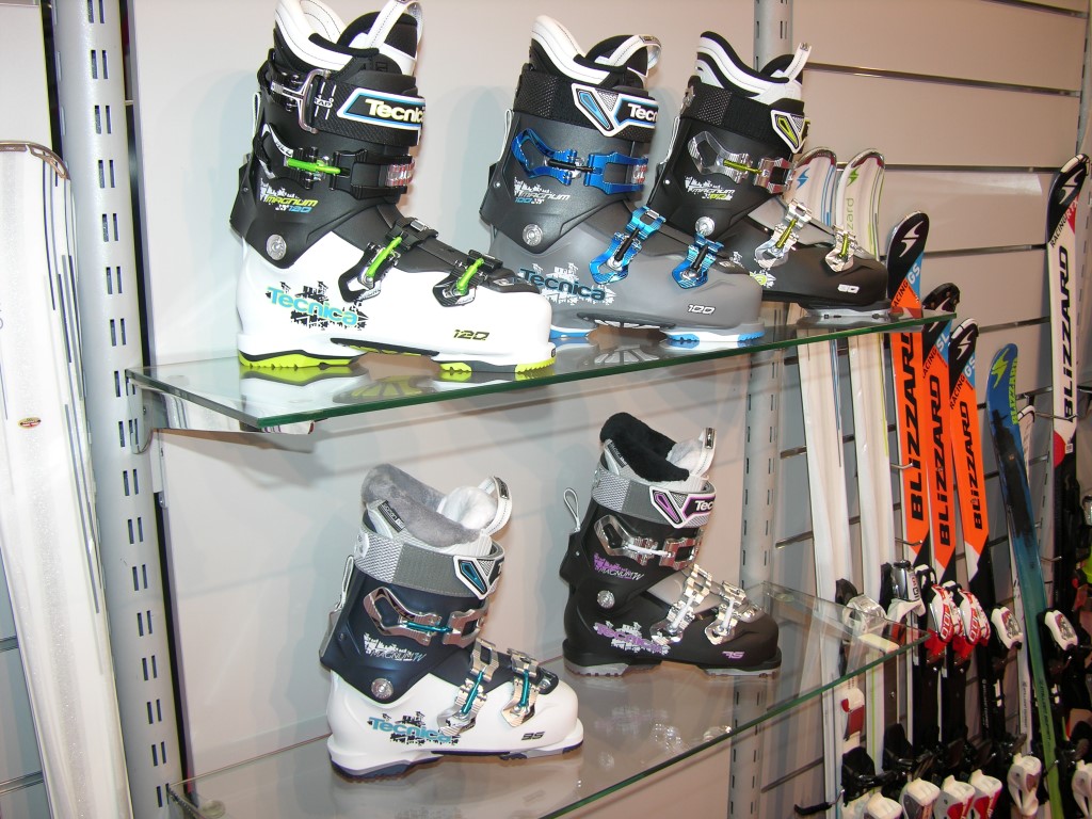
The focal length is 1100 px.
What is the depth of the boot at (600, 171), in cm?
119.9
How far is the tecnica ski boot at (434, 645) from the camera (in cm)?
118.5
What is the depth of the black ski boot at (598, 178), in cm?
119.9
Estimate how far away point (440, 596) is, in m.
1.13
